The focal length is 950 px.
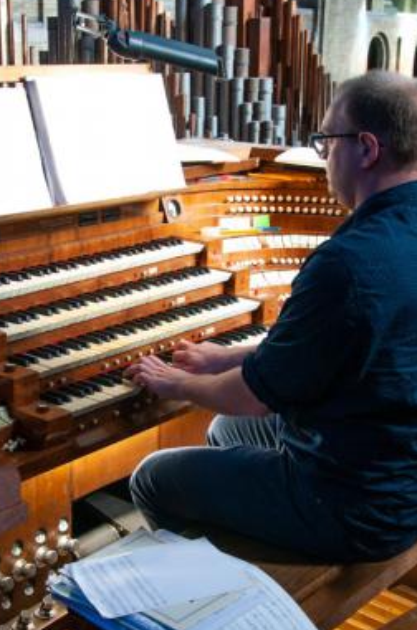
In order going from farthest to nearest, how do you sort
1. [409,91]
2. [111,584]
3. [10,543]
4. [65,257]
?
[65,257], [10,543], [409,91], [111,584]

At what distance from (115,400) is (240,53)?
3686 mm

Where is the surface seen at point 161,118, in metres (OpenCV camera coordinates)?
(-0.16, -0.69, 3.31)

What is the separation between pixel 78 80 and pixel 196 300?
836mm

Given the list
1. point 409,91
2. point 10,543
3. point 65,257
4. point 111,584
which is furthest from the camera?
point 65,257

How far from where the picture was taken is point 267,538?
199 centimetres

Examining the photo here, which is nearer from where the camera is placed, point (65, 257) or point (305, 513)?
point (305, 513)

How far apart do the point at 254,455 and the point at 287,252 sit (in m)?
1.76

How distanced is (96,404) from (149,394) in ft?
0.70

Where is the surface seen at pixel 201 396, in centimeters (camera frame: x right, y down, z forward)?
(-2, 20, 232)

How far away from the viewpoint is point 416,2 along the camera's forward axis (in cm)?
2027

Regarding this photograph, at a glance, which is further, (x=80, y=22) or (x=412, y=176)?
(x=80, y=22)

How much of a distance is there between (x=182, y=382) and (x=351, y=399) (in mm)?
633

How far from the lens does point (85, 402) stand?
101 inches

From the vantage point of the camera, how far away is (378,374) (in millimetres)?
1851

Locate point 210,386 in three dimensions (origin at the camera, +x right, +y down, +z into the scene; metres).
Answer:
(0.01, 0.17, 2.28)

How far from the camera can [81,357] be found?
2683mm

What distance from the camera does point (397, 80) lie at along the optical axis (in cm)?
203

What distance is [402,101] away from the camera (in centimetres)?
199

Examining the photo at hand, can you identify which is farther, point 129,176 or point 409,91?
point 129,176

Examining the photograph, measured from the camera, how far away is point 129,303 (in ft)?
9.84

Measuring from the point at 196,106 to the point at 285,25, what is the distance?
1390 millimetres

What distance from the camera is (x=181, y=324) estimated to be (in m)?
3.07
